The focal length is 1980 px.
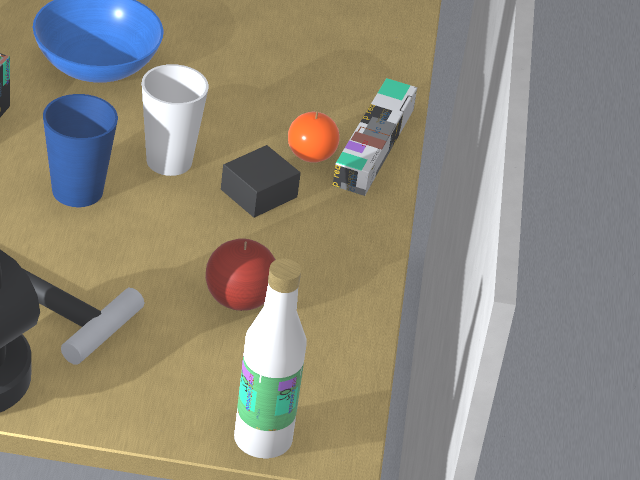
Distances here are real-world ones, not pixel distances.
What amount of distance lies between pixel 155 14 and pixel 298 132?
0.895ft

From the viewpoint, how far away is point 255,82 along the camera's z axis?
8.111 ft

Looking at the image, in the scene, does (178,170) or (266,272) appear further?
(178,170)

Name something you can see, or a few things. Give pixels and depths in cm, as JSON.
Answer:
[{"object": "bottle", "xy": [272, 368], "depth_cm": 191.3}]

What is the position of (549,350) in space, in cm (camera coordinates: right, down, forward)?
(40.8, 19.6, 351.2)

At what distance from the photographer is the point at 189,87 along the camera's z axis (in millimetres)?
2301

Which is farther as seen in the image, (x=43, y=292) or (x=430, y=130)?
(x=430, y=130)

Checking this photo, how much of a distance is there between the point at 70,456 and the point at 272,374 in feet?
0.775

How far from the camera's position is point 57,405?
6.629 feet

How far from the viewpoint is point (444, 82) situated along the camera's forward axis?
4.087m

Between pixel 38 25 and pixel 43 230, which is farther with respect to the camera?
pixel 38 25

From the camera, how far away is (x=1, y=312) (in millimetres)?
1947

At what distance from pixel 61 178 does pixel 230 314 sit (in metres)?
0.257

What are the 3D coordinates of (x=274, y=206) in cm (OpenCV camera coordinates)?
(-5.3, -3.9, 229.0)

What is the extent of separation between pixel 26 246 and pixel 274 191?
0.955ft

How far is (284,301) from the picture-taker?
1.876 meters

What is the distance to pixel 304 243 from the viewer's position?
2252 mm

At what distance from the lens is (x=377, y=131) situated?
2.364 metres
